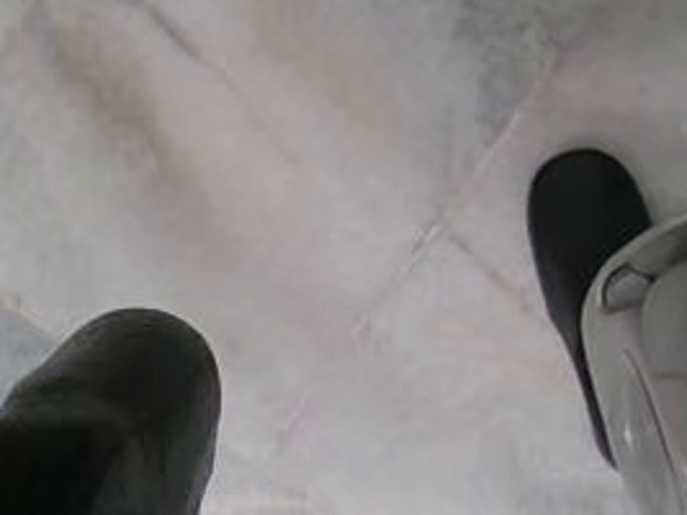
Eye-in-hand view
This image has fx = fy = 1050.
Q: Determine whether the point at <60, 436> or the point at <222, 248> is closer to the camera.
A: The point at <60, 436>.
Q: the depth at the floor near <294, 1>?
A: 59.2 cm.
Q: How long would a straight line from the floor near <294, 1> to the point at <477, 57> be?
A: 10.5 cm.
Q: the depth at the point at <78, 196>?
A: 62.8 cm.
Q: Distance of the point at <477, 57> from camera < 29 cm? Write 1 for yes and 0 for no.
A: 0
